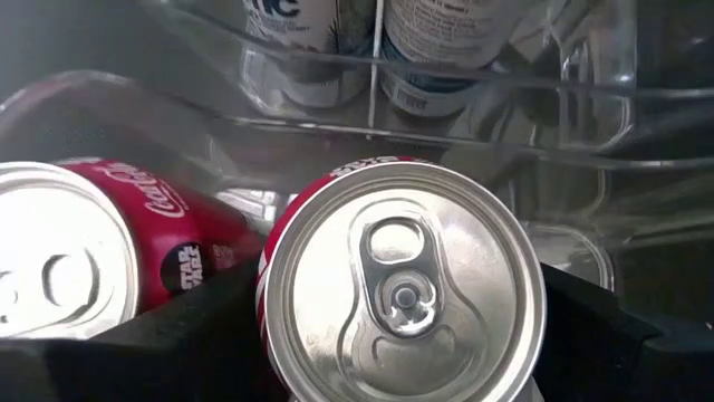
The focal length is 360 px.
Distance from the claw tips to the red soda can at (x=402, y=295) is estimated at 3 centimetres.
